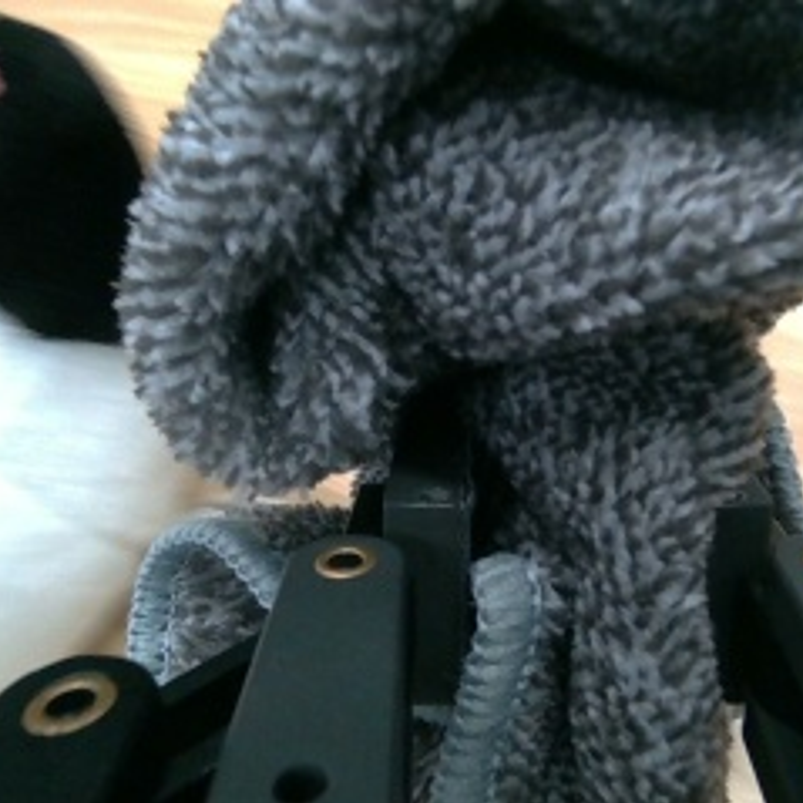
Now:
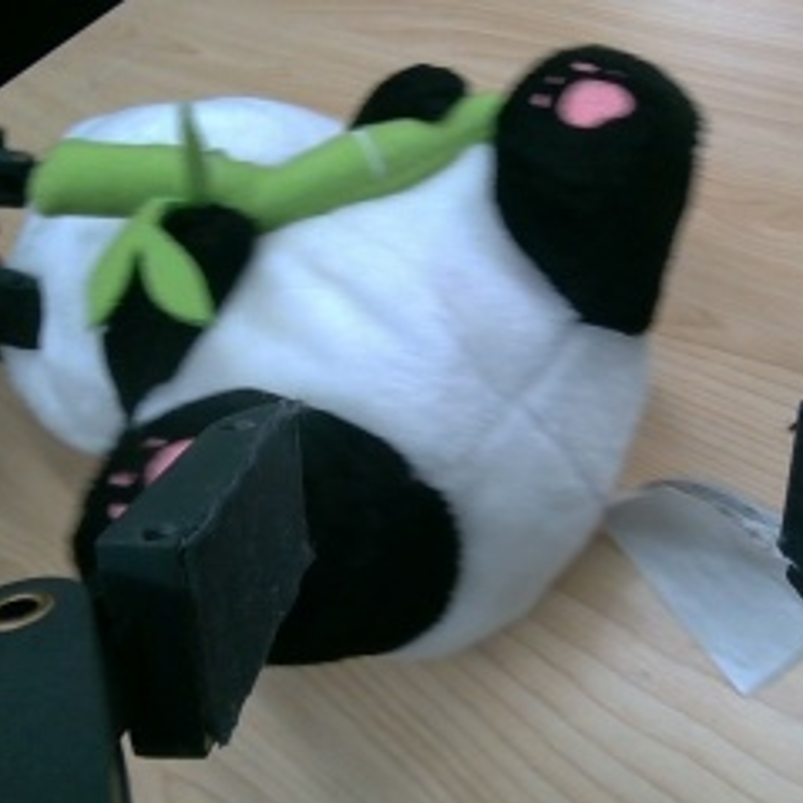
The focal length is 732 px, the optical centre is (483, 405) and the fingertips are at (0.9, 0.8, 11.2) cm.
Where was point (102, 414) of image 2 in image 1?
out of view
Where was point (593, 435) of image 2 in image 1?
[74, 465]
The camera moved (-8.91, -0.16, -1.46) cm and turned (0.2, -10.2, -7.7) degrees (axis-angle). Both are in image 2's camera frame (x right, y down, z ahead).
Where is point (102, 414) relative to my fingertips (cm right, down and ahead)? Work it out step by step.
Match in image 1: out of view, so can't triangulate
Estimated depth ≈ 21.6 cm
Right of the camera = (x − centre x) × depth ÷ focal length = (102 − 483) × 21.6 ÷ 732 = -11.2 cm
Down from the camera = (y − centre y) × depth ÷ focal length = (414 − 405) × 21.6 ÷ 732 = 0.3 cm
From the fingertips = (right, down, depth) − fingertips = (-11.2, 0.3, 21.6) − (0.9, 0.8, 11.2) = (-12.1, -0.5, 10.4) cm
Would closing now pinch that exact spot? no
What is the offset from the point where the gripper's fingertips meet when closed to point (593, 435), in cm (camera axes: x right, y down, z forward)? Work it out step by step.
Match in image 1: (74, 465)
Lens distortion: small
Corrected for the turn = (74, 465) rotated by (-0.2, 10.2, 7.7) degrees = (227, 420)
Disparity in x = 227 − 593 = -366 px
Pixels from centre = 227 − 483 = -256 px
Depth = (focal length × move right − pixels from centre × move ahead) ÷ disparity = (732 × (-8.91) − (-256) × (-1.46)) ÷ (-366) = (-6522.12 − 373.76) ÷ (-366) = -6895.88 ÷ (-366) = 18.8 cm
Right of the camera = (x − centre x) × depth ÷ focal length = (593 − 483) × 18.8 ÷ 732 = 2.8 cm
Down from the camera = (y − centre y) × depth ÷ focal length = (435 − 405) × 18.8 ÷ 732 = 0.8 cm
From the fingertips = (right, down, depth) − fingertips = (2.8, 0.8, 18.8) − (0.9, 0.8, 11.2) = (1.9, 0.0, 7.6) cm
Would closing now pinch that exact spot? no
